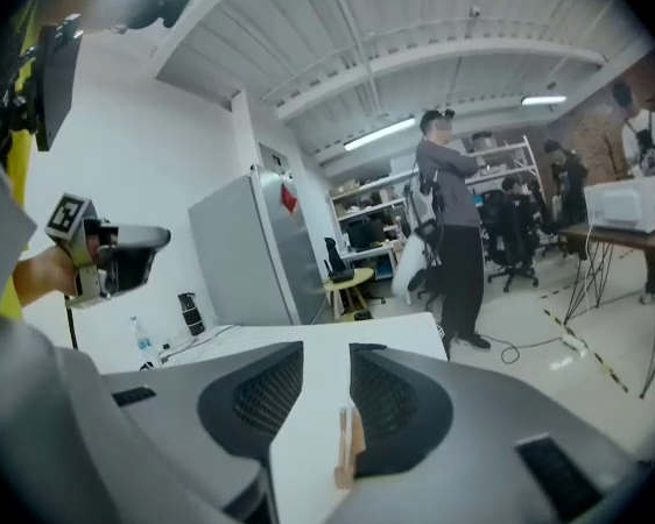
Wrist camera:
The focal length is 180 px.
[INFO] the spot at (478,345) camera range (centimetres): 106.2
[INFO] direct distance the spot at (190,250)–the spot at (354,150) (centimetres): 361.6
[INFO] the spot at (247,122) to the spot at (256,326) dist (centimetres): 182.2
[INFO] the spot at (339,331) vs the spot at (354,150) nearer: spot at (339,331)
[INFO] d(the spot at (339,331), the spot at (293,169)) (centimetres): 195.8
